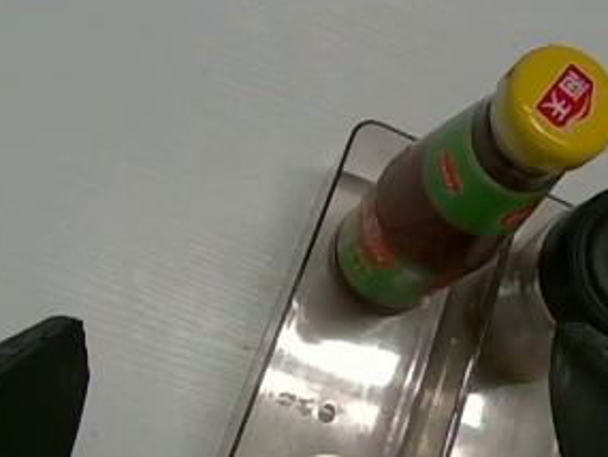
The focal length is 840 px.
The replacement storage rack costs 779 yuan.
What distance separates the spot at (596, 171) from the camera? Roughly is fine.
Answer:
The spot at (596, 171) sits about 17 inches away.
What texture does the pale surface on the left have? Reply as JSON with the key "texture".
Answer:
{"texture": "fine, faint lines"}
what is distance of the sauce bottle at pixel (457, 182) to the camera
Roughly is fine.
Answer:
That's 10 inches.
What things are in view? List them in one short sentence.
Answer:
There is a yellow-capped bottle, a black-lidded jar, clear bins, a pale surface and two dark gripper fingers.
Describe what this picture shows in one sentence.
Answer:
A bottle with brown contents, a green label and a yellow cap stands in a clear bin on a pale surface, with a black-lidded jar beside it and dark gripper fingers at the lower edges.
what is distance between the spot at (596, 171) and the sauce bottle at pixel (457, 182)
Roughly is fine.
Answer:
About 8 inches apart.
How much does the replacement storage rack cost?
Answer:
It costs 779 yuan.
